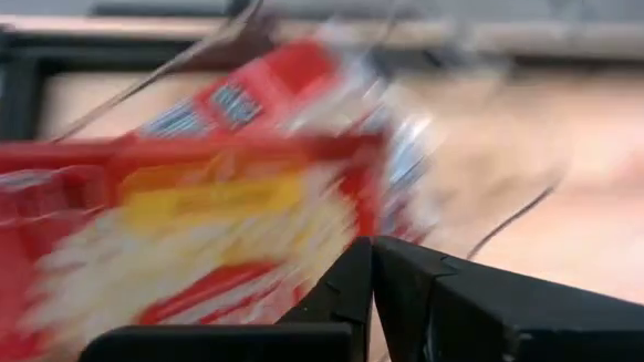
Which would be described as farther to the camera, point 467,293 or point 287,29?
point 287,29

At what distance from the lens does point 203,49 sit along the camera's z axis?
0.28 metres

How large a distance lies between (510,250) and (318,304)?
0.26 m

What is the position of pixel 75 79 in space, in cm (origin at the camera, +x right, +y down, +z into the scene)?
(-17.6, -7.3, 26.4)

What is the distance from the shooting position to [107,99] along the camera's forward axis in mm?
263

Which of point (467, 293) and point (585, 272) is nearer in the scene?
point (467, 293)

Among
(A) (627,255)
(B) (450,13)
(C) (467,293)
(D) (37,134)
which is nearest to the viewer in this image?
(C) (467,293)

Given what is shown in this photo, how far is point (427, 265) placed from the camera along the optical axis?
0.232 feet

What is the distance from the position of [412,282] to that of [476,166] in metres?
0.25

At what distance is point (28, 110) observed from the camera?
0.805ft

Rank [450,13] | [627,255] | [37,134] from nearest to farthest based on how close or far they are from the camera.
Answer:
[37,134] → [627,255] → [450,13]

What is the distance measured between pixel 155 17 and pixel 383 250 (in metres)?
0.28

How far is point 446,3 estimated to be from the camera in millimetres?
344

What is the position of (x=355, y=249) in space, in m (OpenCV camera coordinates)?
(0.009, 0.017, 0.091)

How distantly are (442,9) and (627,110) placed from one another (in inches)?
8.05

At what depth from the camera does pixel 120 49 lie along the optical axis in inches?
10.65

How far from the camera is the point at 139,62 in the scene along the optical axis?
0.27 meters

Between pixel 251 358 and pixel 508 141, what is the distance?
1.044 feet

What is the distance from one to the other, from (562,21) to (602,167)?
164 millimetres

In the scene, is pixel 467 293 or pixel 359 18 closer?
pixel 467 293

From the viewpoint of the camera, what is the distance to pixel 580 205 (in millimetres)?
291

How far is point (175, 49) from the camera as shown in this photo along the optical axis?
277 millimetres

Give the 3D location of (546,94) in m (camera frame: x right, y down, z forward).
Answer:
(0.207, -0.080, 0.322)
